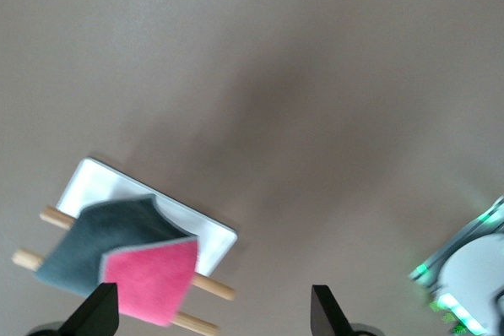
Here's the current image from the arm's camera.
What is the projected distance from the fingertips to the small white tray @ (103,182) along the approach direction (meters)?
0.285

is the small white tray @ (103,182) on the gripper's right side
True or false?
False.

